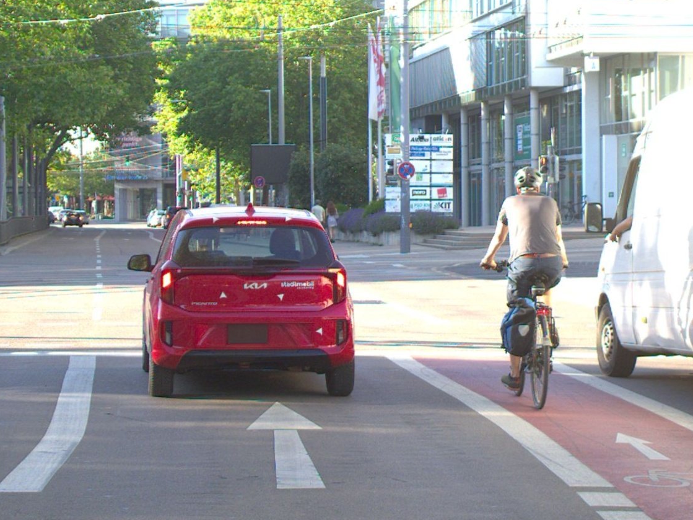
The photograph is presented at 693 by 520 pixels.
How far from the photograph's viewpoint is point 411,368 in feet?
64.8

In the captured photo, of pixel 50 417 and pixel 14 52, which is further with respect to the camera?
pixel 14 52

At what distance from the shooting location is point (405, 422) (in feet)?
49.1

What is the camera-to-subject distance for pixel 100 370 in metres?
19.3

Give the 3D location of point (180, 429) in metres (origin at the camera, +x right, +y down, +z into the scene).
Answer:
(-1.12, 1.14, 14.36)

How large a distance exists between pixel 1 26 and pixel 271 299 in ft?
201

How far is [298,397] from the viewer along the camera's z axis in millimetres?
16560

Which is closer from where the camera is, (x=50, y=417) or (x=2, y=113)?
(x=50, y=417)

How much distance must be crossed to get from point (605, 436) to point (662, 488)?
2.63m

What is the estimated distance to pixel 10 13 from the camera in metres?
72.3

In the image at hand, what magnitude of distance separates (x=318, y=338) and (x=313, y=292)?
13.8 inches

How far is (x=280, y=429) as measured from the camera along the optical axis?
14.4 meters

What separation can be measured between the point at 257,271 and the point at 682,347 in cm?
350

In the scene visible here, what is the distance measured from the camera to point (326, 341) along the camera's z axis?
1626cm

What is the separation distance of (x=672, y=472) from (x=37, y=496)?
12.0 ft

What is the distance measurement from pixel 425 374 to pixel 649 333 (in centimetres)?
216

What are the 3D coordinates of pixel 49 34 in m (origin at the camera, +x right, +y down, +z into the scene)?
(-10.35, -7.82, 73.91)

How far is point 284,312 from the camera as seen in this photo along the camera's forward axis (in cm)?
1625

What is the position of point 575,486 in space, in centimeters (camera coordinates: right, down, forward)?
(125, 122, 1158)

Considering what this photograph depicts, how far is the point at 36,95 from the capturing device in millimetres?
75558
